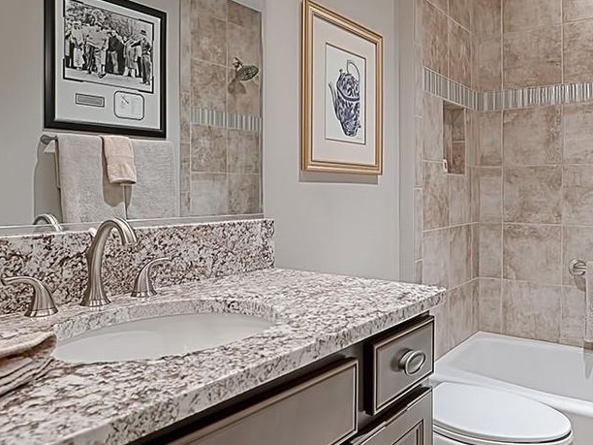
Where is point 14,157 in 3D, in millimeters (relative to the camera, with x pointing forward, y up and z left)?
(1104, 125, 534)

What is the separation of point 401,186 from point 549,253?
3.33ft

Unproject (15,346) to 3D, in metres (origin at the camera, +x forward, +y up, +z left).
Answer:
(0.70, -0.15, 0.33)

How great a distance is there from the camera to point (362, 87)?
2073mm

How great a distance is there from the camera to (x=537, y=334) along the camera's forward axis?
285cm

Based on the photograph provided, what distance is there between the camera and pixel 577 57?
264 centimetres

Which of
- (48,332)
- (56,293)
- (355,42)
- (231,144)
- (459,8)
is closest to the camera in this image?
(48,332)

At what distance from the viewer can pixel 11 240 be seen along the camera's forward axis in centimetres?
107

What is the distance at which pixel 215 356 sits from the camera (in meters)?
0.81

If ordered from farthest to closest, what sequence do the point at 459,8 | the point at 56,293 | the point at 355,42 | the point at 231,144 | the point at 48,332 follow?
the point at 459,8 → the point at 355,42 → the point at 231,144 → the point at 56,293 → the point at 48,332

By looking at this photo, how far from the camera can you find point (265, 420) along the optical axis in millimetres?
805

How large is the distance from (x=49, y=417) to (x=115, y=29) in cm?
93

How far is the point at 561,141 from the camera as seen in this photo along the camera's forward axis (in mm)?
2710

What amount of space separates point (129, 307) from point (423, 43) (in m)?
1.80

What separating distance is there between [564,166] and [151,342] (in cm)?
234

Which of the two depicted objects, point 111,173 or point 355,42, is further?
point 355,42

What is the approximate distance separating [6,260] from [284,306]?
514 mm

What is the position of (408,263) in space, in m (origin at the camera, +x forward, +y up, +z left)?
(2.35, -0.17, -0.48)

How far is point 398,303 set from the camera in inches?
44.6

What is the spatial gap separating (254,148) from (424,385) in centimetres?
80

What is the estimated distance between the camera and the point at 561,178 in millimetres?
2721

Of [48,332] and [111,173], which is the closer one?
[48,332]
